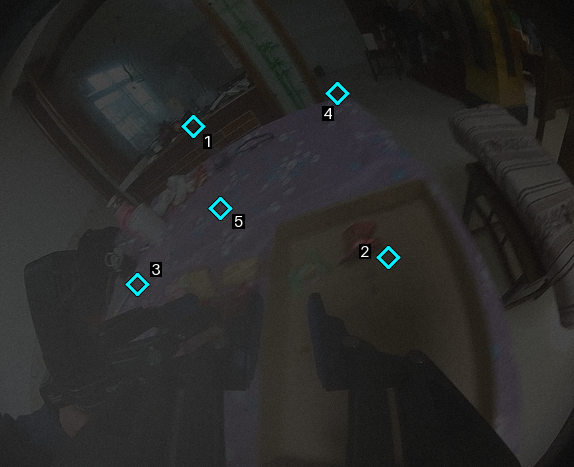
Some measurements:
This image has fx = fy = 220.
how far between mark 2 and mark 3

approximately 60.1 cm

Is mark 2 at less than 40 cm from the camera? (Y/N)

Y

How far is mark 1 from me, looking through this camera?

approximately 108.0 cm

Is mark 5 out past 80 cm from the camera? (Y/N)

N

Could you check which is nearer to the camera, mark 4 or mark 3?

mark 3

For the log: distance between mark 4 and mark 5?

approximately 287.8 cm

